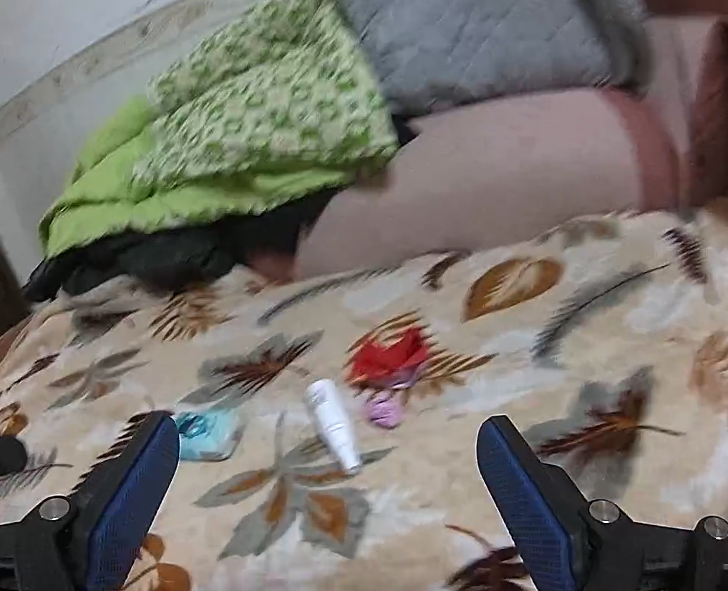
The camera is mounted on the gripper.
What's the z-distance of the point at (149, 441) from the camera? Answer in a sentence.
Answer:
From the viewpoint of this photo, the point at (149, 441) is 0.097 m away.
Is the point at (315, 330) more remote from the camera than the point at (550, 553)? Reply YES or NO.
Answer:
YES.
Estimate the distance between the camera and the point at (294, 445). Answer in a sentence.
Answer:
The z-distance from the camera to the point at (294, 445) is 0.375 m.
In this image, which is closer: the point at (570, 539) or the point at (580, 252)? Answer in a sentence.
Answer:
Measured from the camera, the closer of the point at (570, 539) and the point at (580, 252) is the point at (570, 539).
